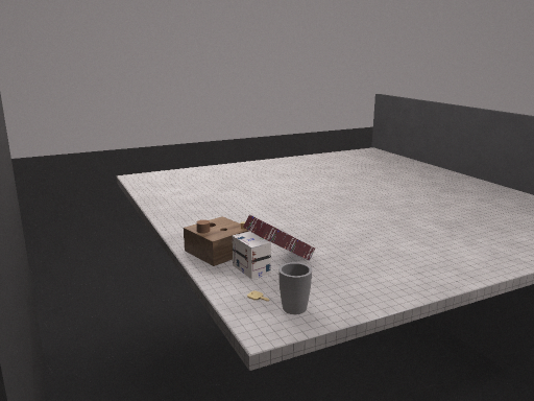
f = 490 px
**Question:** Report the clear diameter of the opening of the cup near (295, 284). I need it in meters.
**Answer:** 0.049 metres

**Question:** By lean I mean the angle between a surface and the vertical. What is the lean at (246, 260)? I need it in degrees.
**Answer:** 0°

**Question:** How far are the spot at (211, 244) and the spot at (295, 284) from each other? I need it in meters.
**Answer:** 0.266 metres

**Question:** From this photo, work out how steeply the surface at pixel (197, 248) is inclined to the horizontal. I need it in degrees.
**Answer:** 90°

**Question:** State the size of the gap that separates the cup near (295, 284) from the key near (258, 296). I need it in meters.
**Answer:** 0.030 metres

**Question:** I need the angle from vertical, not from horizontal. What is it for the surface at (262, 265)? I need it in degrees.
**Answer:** 0°

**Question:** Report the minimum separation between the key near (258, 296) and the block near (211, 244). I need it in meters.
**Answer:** 0.145 metres

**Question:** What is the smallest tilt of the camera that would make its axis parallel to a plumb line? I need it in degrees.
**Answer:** 72°

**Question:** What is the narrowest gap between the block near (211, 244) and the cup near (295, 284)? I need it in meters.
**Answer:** 0.209 metres

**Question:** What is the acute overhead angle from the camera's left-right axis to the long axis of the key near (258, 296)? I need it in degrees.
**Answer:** 36°

